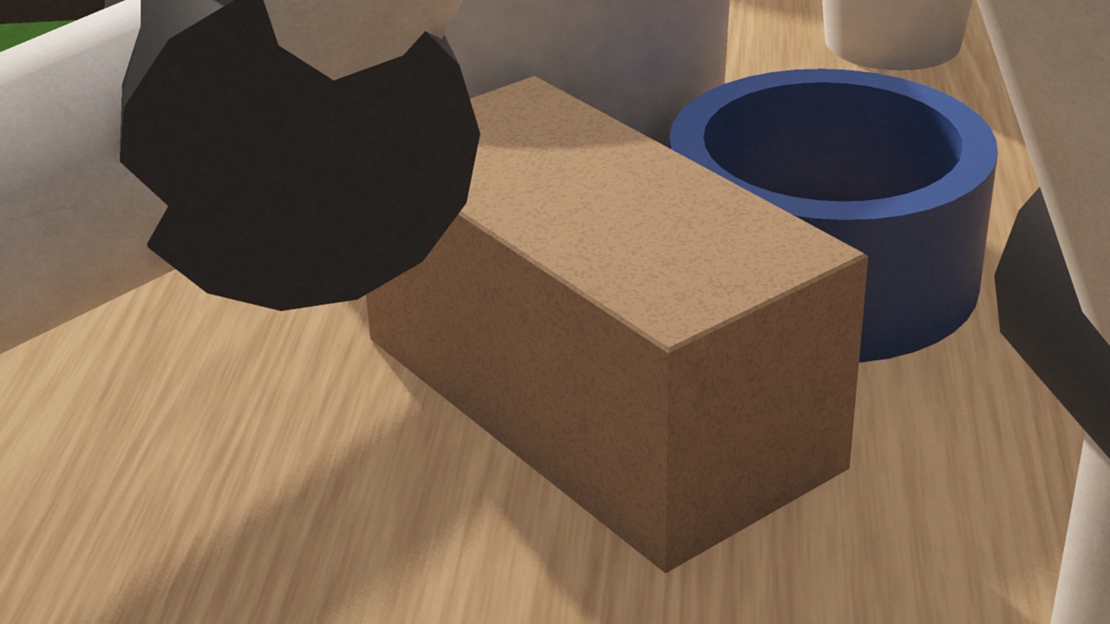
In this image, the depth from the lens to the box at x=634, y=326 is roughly 391 mm.
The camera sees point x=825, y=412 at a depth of 433 mm.
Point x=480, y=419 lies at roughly 469 mm from the camera.
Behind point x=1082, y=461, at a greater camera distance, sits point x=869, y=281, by 202 mm.
